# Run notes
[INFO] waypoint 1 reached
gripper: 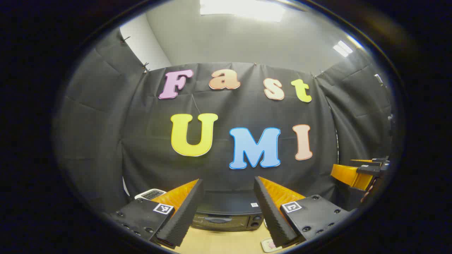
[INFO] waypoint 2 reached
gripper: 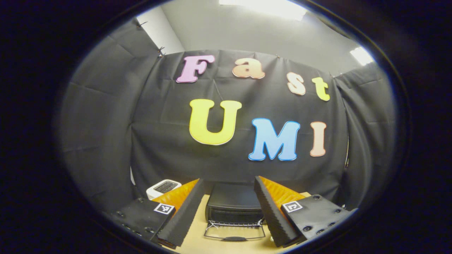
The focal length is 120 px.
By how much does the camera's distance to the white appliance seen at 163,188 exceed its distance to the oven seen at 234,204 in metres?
0.085 metres.
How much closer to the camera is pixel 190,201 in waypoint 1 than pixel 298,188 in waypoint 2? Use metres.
0.579 metres.
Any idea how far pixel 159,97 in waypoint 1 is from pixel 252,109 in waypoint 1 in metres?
0.777 metres.
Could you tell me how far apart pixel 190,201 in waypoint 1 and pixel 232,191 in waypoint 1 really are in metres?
0.708 metres.
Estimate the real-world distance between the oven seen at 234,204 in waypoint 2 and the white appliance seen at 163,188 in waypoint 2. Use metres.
0.398 metres.
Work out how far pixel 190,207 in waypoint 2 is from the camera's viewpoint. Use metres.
0.081 metres.
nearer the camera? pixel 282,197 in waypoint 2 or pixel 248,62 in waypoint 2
Pixel 282,197 in waypoint 2.
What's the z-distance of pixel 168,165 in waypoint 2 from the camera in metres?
0.694 metres.
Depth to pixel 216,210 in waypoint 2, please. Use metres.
0.349 metres.
